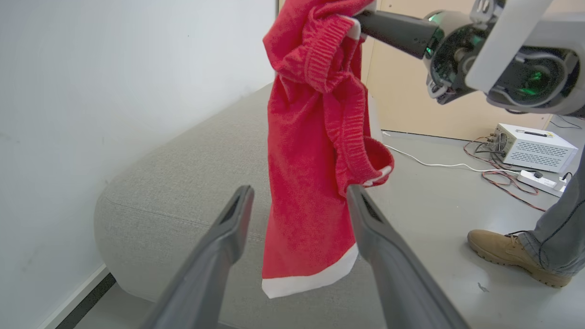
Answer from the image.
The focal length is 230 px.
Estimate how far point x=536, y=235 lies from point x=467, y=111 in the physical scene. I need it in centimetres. Roughly 101.3 centimetres.
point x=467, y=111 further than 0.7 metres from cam Yes.
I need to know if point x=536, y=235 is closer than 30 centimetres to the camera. No.
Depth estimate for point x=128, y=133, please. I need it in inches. Roughly 23.0 inches.
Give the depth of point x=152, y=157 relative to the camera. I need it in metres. Roughly 0.474 metres.
